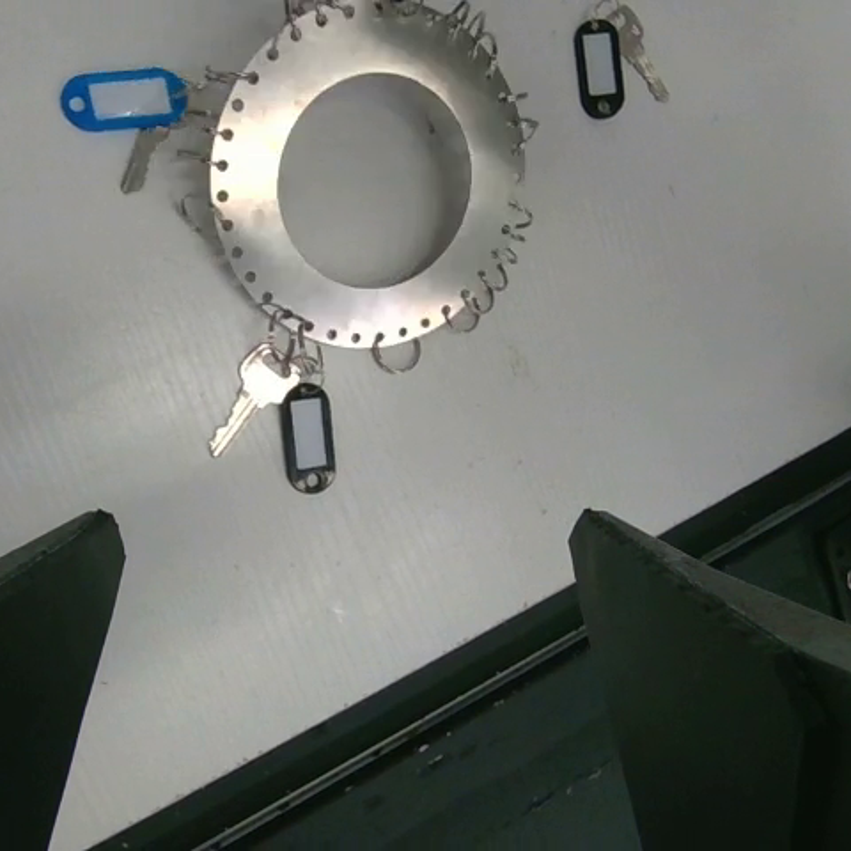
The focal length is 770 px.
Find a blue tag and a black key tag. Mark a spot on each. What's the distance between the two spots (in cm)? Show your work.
Blue tag: at (114, 98), depth ≈ 30.4 cm
Black key tag: at (302, 408), depth ≈ 33.7 cm
Difference across the image ≈ 14.3 cm
Depth difference = 33.7 - 30.4 = 3.3 cm
Total distance = sqrt(difference across the image^2 + depth difference^2) = sqrt(14.3^2 + 3.3^2) = 14.7 cm
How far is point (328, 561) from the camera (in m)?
0.347
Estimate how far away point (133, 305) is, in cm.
31.3
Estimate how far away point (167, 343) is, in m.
0.318
